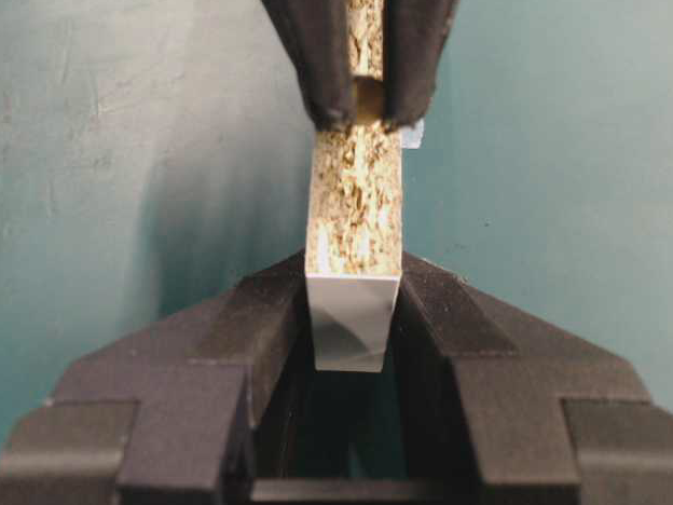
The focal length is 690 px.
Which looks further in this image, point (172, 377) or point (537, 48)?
point (537, 48)

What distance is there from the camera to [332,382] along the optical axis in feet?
0.489

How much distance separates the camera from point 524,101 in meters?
0.181

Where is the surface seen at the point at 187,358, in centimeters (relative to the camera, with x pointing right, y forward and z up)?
(-1.8, 8.5, -1.3)

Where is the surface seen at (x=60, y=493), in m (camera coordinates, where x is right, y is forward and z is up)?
(-0.026, 0.064, -0.023)

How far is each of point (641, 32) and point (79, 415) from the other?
0.182m

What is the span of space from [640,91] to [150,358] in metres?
0.154

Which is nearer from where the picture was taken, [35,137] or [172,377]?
[172,377]

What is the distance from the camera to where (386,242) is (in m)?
0.125

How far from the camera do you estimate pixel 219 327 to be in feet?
0.319

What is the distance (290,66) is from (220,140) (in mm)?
30

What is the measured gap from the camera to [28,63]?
18.4 centimetres

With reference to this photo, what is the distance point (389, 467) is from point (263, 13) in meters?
0.126

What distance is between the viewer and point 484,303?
10.9cm

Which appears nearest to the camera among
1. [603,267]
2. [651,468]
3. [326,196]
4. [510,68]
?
[651,468]

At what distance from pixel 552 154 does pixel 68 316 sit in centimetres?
12.4

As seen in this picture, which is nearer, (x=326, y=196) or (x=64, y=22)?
(x=326, y=196)

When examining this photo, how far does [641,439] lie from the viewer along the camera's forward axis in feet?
0.225

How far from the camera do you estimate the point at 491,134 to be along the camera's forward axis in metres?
0.177

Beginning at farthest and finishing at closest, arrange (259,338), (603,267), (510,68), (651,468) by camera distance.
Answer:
1. (510,68)
2. (603,267)
3. (259,338)
4. (651,468)

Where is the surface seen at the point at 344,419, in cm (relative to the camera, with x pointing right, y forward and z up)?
(0.2, 14.6, -3.5)

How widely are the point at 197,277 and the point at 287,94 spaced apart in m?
0.056

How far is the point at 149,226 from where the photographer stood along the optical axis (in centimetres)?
16.4
